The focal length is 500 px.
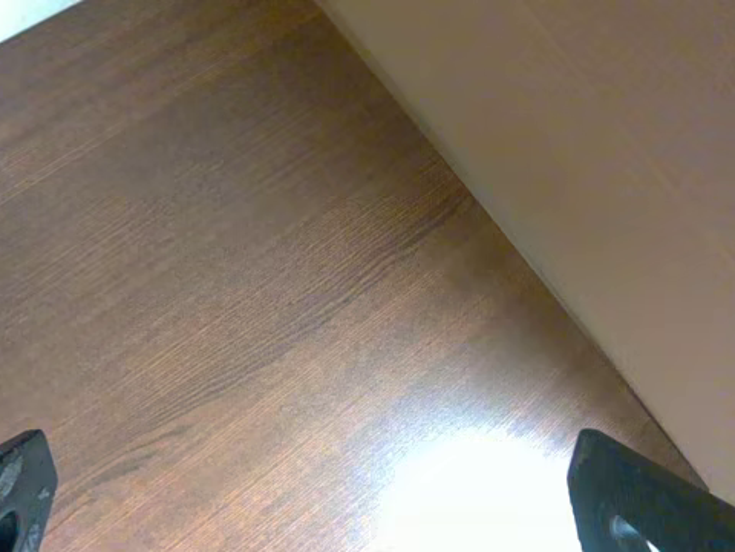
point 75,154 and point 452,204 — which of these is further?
point 452,204

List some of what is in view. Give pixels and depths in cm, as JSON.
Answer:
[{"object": "table", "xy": [216, 308], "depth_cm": 46.3}]

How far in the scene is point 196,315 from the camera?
457 millimetres

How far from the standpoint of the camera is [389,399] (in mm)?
486

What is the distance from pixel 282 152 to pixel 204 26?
166 millimetres

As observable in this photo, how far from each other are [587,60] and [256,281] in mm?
325

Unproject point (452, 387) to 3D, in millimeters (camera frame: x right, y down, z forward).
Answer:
(83, 110, 504)

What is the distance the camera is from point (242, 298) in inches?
18.55

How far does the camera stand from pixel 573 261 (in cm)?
49.4

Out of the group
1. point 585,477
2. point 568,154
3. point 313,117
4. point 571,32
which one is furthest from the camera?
point 313,117

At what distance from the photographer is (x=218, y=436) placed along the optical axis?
44.1 centimetres

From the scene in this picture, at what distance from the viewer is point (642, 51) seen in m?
0.325

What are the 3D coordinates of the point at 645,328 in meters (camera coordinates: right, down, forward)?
(0.248, 0.048, 0.471)

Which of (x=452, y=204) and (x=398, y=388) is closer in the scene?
(x=398, y=388)

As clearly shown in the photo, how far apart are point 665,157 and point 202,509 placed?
0.455 meters

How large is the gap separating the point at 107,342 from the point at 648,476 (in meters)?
0.452

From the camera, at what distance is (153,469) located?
16.60 inches

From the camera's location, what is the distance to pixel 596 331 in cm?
53.1
